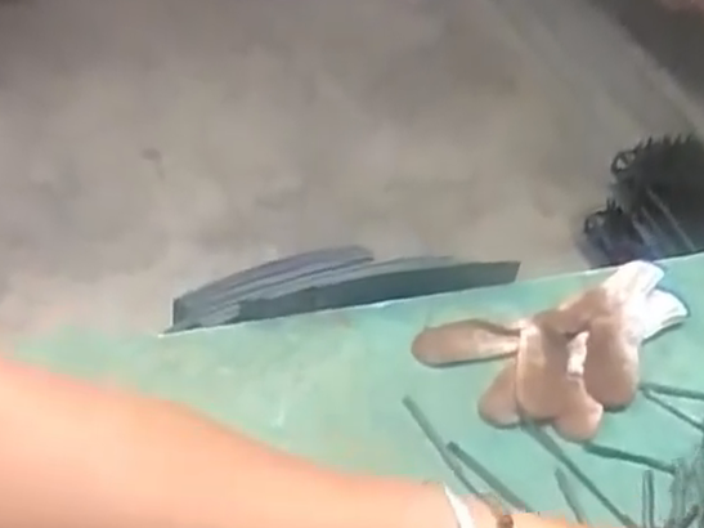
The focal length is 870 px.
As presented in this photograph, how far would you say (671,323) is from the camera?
0.58m

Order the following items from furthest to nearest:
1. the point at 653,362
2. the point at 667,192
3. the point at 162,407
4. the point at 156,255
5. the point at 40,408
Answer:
the point at 156,255, the point at 667,192, the point at 653,362, the point at 162,407, the point at 40,408

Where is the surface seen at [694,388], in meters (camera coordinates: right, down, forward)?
(0.215, 0.078, 0.551)

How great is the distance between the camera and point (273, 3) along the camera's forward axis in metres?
2.62

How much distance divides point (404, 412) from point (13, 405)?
30.5cm

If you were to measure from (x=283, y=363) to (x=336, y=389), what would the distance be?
0.136 ft

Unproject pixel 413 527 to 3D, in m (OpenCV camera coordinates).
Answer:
(0.023, 0.098, 0.324)

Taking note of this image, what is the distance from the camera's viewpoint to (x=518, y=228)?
1.75 m

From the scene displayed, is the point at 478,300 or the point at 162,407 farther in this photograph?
the point at 478,300

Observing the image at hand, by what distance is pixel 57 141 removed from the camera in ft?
5.77

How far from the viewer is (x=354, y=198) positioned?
67.92 inches

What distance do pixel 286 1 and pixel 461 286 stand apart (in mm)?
2134

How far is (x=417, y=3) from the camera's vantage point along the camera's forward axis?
2.41 meters

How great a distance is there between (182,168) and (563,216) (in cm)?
78.0

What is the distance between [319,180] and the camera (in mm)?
1730

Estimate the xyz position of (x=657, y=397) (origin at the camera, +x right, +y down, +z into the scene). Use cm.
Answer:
(18.9, 8.3, 54.4)

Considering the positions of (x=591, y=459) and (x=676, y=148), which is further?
(x=676, y=148)

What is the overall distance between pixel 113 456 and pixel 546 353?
0.34 m

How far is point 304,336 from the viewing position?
0.58m

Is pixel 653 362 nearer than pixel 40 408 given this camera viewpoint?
No

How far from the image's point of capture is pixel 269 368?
56.0 cm

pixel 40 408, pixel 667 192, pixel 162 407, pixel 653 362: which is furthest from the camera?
pixel 667 192

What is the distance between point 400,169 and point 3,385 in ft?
5.30
